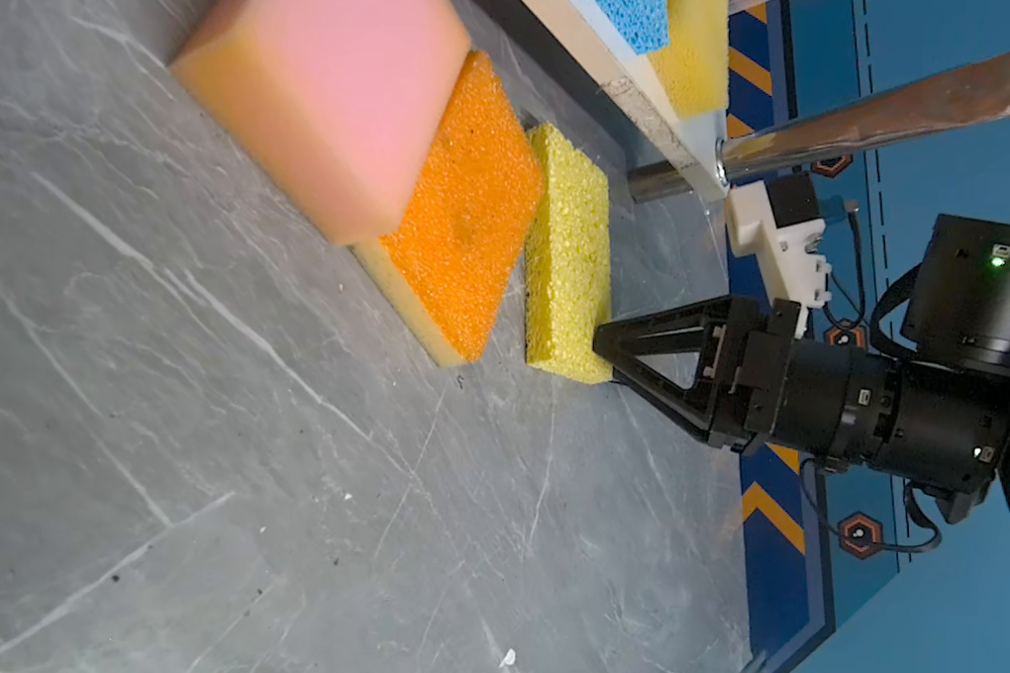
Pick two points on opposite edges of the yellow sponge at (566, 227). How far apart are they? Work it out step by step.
Actual size ≈ 12.3 cm
Edges: (565, 138), (569, 377)
Size in the image = sqrt((569 - 565)^2 + (377 - 138)^2) = 239 px
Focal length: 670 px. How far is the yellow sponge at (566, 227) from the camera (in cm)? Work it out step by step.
Depth = focal length * actual size / size in the image = 670 * 12.3 / 239 = 34.5 cm
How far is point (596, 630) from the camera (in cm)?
39.6
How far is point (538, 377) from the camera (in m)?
0.358
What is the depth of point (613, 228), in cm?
45.8
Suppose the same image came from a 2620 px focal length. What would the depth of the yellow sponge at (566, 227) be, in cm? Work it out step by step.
Depth = focal length * actual size / size in the image = 2620 * 12.3 / 239 = 134.8 cm
